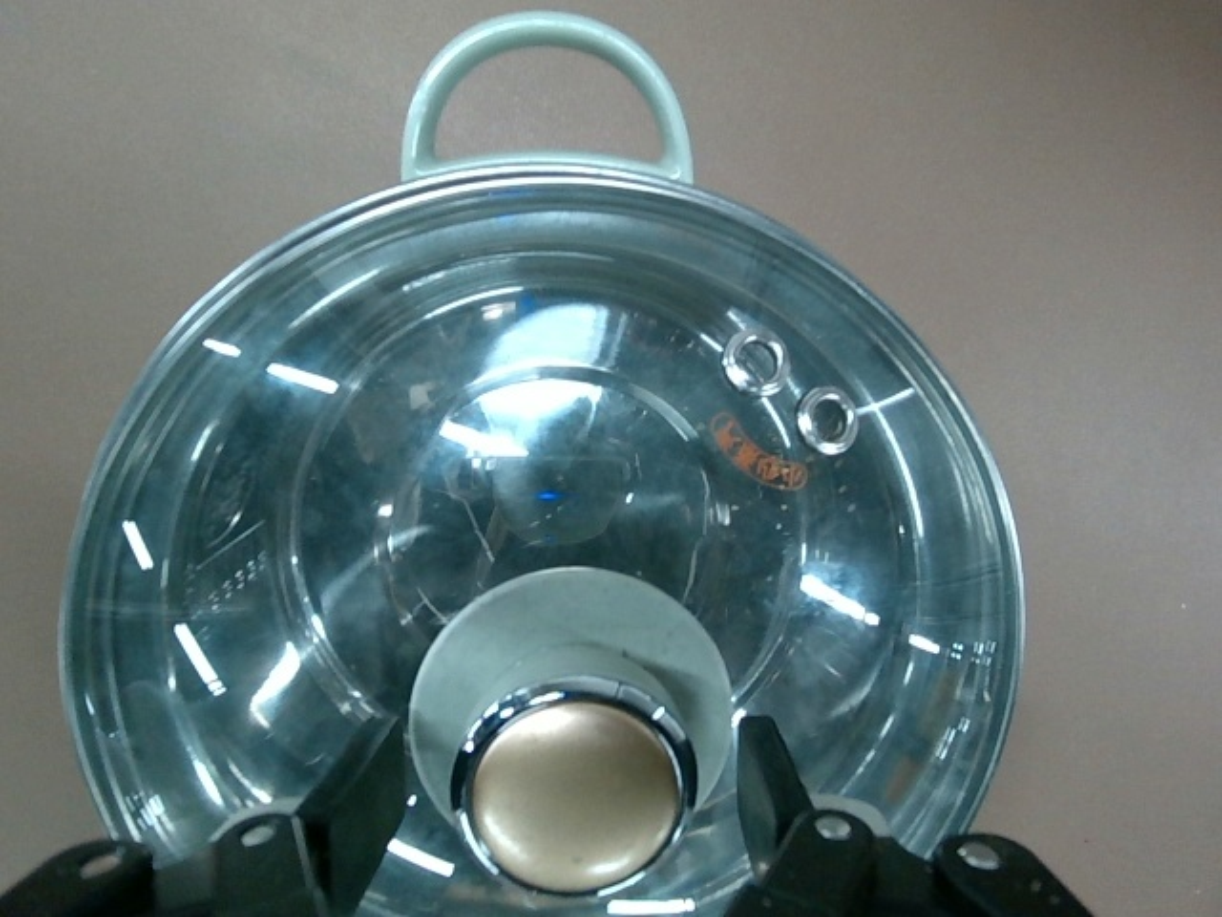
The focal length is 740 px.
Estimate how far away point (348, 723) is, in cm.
20.3
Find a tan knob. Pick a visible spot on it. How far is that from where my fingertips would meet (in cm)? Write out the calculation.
Where the fingertips would meet: pixel (570, 746), depth ~ 16.4 cm
Tan knob: pixel (573, 791), depth ~ 13.7 cm
Ahead = object depth - fingertip depth = 13.7 - 16.4 = -2.7 cm
Right of the fingertips ~ 0.2 cm
Down from the fingertips ~ -0.2 cm
Straight-line distance = sqrt(ahead**2 + right**2 + down**2) = sqrt((-2.7)**2 + 0.2**2 + (-0.2)**2) = 2.7 cm
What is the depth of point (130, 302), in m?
0.289
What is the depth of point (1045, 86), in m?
0.311
